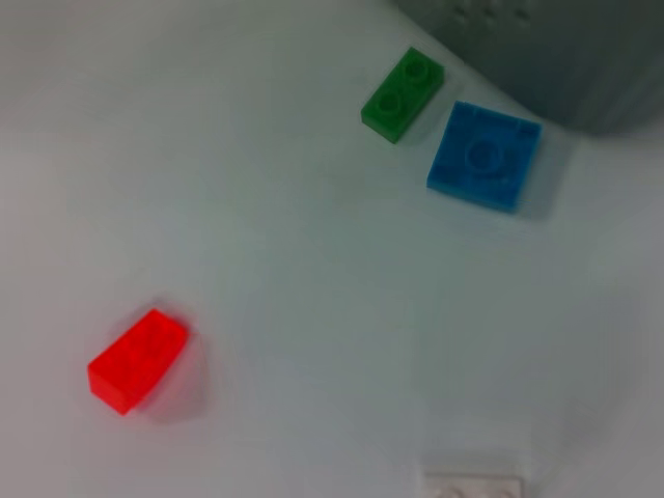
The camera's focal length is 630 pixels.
> Which direction, right or left from the camera's perspective, does the green block @ x=409, y=87 travel if someone pushes it directly away from the red block @ x=126, y=372?
right
> For a person facing the camera, which one is on their left, the red block @ x=126, y=372 or the green block @ x=409, y=87?
the green block
> Sliding a ruler held flat across the picture from its top edge downward, which of the green block @ x=409, y=87 or the red block @ x=126, y=372 does the ruler reach first?
the green block
